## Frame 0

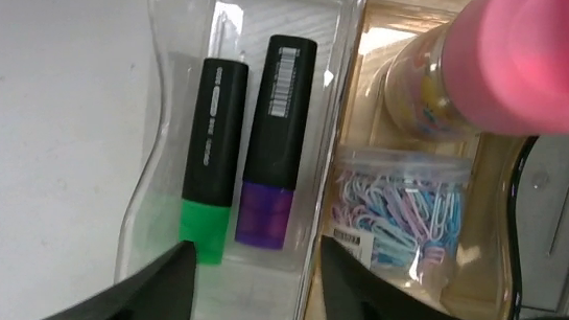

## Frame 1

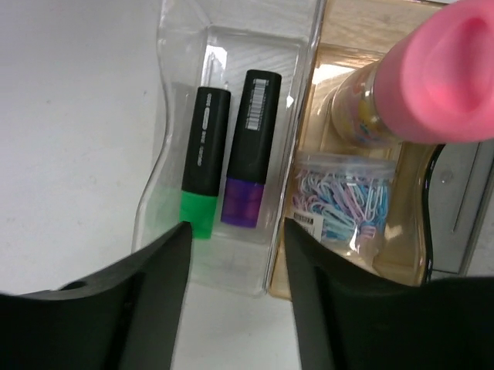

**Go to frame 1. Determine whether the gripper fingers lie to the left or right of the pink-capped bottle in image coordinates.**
Left.

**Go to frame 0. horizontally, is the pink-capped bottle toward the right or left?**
Right.

